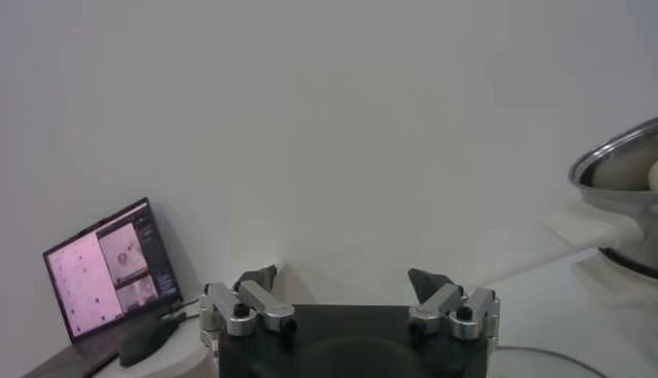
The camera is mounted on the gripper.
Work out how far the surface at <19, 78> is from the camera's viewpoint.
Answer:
approx. 33.0 inches
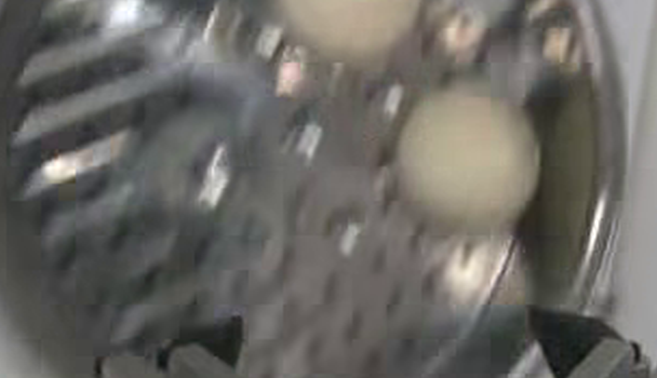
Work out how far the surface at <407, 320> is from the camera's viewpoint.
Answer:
approx. 14.6 inches
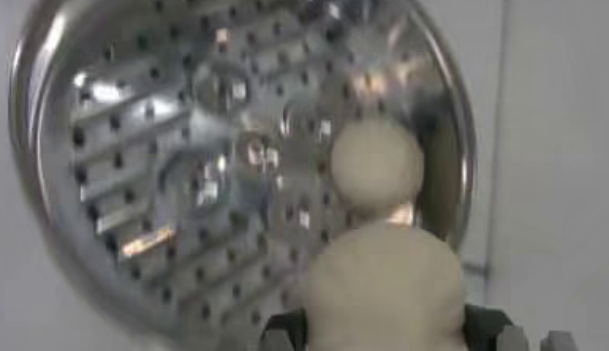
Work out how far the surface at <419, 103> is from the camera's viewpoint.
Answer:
approx. 16.7 inches
